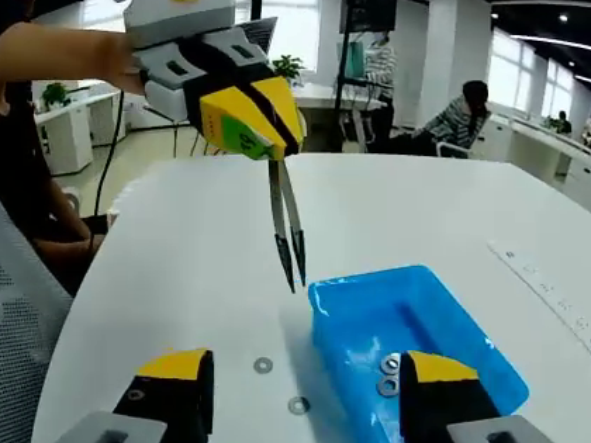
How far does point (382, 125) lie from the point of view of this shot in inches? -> 91.6 in
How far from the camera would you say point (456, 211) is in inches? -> 19.8 in
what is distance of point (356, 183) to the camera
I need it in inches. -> 23.1 in
